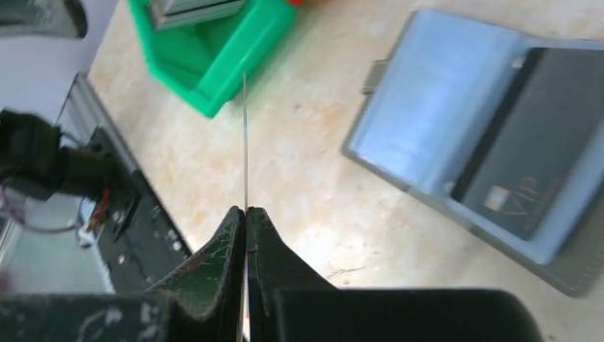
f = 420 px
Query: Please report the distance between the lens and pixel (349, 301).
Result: 34 mm.
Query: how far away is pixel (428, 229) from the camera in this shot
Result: 245 mm.
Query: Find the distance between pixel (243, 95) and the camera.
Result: 384 mm.
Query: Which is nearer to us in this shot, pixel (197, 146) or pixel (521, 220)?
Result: Pixel (521, 220).
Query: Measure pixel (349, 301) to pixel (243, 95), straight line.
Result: 363 mm.
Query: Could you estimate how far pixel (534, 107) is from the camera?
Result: 206 mm.
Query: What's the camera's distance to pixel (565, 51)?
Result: 201 mm.
